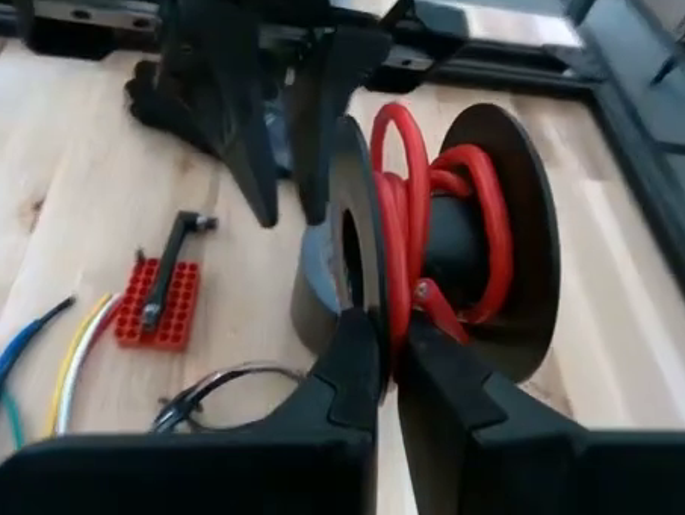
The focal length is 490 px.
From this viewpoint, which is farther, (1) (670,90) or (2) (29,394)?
(1) (670,90)

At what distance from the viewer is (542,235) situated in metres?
0.09

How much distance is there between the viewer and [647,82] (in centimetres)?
214.2

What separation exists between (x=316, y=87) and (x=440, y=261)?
0.12m

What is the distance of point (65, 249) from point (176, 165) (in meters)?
0.11

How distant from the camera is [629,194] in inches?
19.62

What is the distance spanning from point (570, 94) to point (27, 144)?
56.4cm

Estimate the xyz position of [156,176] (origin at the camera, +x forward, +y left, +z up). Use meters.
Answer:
(0.408, 0.157, 0.068)

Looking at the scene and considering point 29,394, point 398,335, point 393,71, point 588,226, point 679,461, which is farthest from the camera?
point 588,226

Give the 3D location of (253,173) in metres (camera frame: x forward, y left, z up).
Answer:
(0.182, 0.033, 0.031)

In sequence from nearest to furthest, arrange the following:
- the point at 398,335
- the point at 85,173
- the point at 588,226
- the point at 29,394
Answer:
the point at 398,335 → the point at 29,394 → the point at 85,173 → the point at 588,226

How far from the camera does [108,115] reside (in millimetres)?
437

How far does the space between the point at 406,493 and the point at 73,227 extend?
0.30 meters

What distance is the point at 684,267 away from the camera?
0.43 metres

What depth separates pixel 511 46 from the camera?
583 mm

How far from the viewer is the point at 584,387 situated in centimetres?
36.6

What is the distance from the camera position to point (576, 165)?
510mm

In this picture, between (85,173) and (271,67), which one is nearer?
(271,67)

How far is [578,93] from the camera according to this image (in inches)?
22.42

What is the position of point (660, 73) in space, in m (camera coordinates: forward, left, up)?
(2.146, -1.392, 0.806)

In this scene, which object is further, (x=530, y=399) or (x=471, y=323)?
(x=471, y=323)

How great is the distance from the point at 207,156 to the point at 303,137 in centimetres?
24.9

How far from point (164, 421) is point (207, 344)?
7.0 cm
